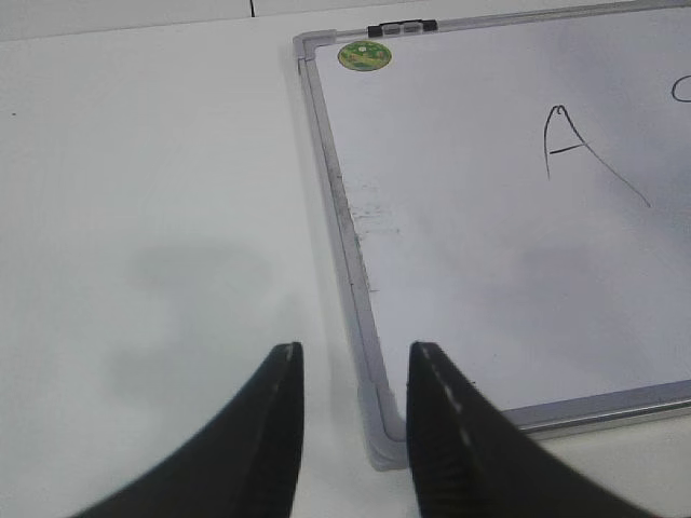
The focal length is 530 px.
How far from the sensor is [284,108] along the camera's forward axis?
0.497 m

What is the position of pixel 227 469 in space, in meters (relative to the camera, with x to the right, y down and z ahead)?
(-0.016, 0.030, 0.071)

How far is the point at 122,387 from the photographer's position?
329 millimetres

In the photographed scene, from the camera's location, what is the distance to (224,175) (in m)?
0.443

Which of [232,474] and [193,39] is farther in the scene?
[193,39]

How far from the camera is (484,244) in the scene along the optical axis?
0.383 metres

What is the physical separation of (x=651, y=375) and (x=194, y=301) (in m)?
0.293

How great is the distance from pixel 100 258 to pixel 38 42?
12.95 inches

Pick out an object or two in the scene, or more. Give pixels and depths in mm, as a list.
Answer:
- tabletop [141,216]: 417 mm

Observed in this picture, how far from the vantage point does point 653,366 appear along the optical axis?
0.323 m

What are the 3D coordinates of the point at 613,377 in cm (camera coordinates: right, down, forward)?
(16.0, 8.1, 31.9)

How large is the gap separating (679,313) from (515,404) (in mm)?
131

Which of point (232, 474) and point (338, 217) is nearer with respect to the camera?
point (232, 474)

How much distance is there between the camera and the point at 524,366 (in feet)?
1.063

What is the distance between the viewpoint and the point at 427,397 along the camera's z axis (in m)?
0.095

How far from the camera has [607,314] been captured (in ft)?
1.135

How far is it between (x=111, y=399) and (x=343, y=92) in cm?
32.5
